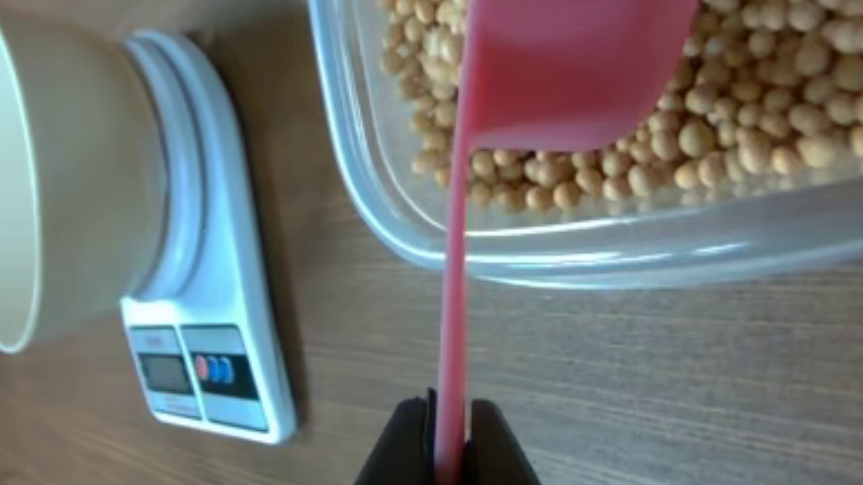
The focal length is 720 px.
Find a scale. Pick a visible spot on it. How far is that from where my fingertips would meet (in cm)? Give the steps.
Where the fingertips would meet: at (449, 435), depth ≈ 9.5 cm
Scale: at (199, 323), depth ≈ 37.1 cm
Ahead = object depth - fingertip depth = 37.1 - 9.5 = 27.6 cm
Right of the fingertips ≈ -13.0 cm
Down from the fingertips ≈ 4.4 cm
Distance = √(ahead² + right² + down²) = √(27.6² + (-13.0)² + 4.4²) = 30.8 cm
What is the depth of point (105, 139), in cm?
30.8
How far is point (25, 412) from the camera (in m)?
0.719
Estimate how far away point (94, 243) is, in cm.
30.7
